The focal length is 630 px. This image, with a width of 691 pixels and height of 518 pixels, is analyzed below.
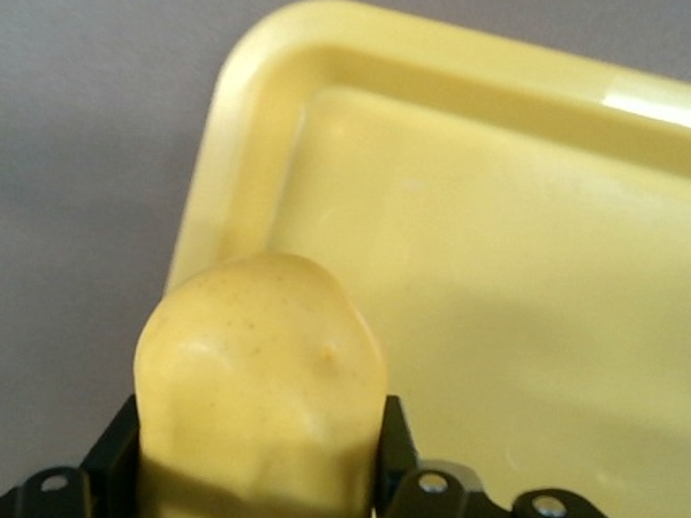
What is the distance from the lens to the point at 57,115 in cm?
23.9

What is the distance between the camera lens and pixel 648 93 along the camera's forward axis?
0.641ft

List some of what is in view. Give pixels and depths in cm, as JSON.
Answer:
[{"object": "pale yellow potato", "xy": [261, 403], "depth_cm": 13.1}]

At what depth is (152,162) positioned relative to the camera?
0.240 metres

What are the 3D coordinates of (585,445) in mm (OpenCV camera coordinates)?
(84, 66, 232)

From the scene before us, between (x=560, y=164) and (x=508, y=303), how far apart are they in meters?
0.052

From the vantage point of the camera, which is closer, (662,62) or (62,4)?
(662,62)

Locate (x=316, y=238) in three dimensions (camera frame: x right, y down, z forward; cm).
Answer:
(-1.1, -0.8, 23.3)

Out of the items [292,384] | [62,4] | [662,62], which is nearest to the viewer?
[292,384]

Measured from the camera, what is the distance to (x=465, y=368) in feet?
0.759

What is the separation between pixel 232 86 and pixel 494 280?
11.4 cm

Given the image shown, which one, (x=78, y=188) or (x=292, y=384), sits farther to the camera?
(x=78, y=188)

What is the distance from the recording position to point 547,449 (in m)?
0.232

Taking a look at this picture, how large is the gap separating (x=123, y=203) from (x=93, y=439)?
0.100 metres

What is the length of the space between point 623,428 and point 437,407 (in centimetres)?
6.4

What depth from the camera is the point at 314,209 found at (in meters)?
0.233

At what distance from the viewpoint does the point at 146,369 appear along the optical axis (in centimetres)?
13.8

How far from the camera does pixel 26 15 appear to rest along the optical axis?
235 millimetres
